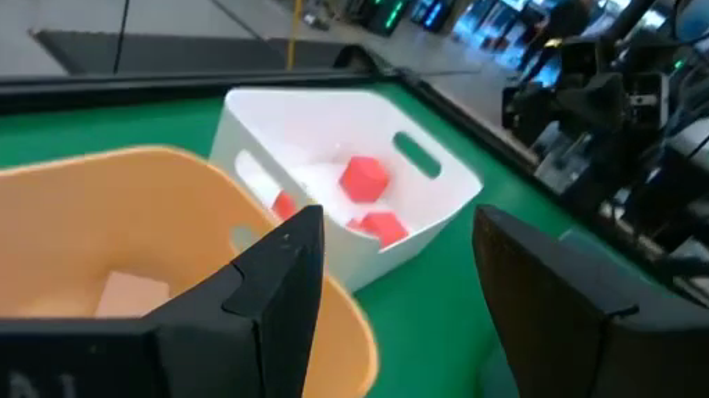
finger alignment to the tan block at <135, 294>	4.8 in to the left, 3.6 in down
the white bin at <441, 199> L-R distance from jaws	2.6 in to the right
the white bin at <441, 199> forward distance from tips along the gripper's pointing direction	10.3 in
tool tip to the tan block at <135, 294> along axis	3.6 in
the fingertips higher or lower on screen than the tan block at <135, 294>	higher
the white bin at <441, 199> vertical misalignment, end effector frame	4.7 in down
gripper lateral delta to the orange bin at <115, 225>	5.1 in to the left
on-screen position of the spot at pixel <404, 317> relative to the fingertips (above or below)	below
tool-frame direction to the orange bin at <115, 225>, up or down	down
